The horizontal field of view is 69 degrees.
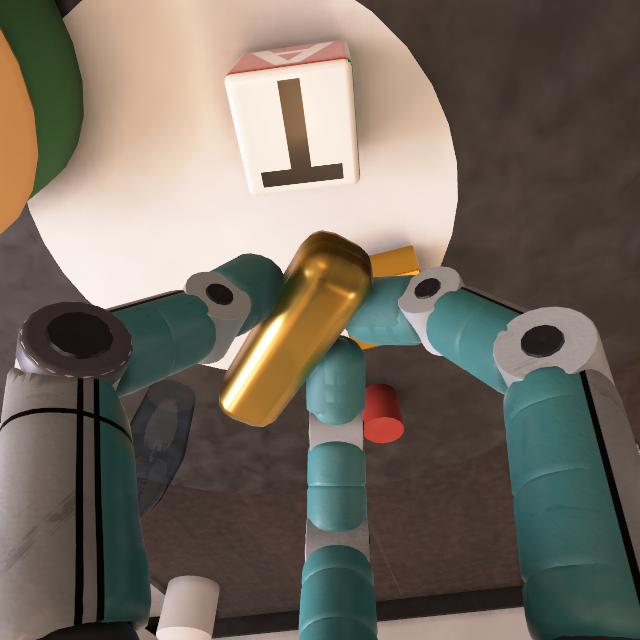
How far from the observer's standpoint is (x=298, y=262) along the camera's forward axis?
9.8 cm

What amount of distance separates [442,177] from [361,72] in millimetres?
125

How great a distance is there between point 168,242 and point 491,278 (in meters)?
0.361

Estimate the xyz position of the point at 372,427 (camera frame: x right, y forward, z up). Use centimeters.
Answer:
(6.8, 59.4, -13.9)

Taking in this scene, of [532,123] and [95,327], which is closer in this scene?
[95,327]

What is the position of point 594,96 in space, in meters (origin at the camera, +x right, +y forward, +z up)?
(0.241, 0.404, 0.196)

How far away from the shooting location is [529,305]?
0.546 m

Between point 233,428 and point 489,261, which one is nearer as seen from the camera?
point 489,261

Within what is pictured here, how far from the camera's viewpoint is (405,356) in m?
0.598

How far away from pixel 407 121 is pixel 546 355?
1.310 feet

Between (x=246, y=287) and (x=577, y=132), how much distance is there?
0.445m

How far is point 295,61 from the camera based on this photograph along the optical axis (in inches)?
12.60

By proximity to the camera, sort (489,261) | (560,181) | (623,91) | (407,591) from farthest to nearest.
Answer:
(407,591), (489,261), (560,181), (623,91)

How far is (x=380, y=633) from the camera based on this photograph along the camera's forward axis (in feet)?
7.706

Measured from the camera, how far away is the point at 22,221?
48.2cm

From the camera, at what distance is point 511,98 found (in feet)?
1.329

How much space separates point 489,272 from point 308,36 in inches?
11.92

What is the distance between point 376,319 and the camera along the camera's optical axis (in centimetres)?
10.0

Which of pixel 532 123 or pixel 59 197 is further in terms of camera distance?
pixel 59 197

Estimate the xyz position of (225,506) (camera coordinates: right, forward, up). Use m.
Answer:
(-0.383, 1.867, -0.756)

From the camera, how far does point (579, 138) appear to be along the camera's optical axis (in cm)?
42.6

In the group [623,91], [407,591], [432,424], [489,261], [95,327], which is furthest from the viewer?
[407,591]

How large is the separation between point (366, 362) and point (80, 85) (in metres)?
0.426
